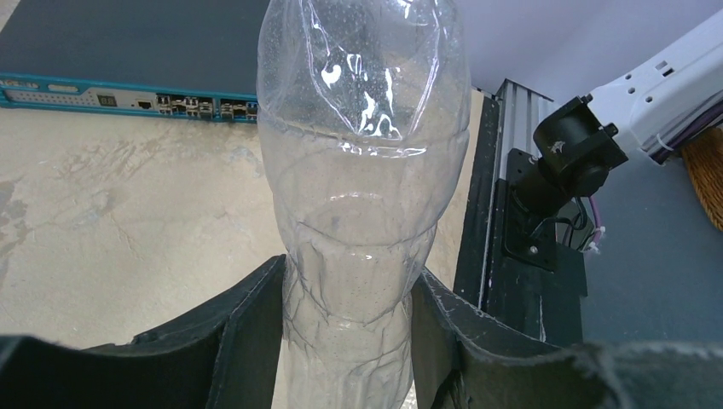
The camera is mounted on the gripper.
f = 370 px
Input: The spot at (x=106, y=148) closer than the spot at (x=305, y=35)?
Output: Nope
Input: Would you say the spot at (x=613, y=70) lies more than 20 inches from where the camera is?
Output: Yep
Input: Less than 30 inches from the camera: is that where the spot at (x=126, y=18) is?
Output: Yep
Input: How far does the camera sit from the spot at (x=598, y=224)?
Output: Looks like 20 inches.
Input: For this image, determine the depth of the spot at (x=101, y=121).
Output: Depth: 16 inches.
Input: distance from camera to the spot at (x=586, y=199)?
Output: It's roughly 22 inches from the lens.
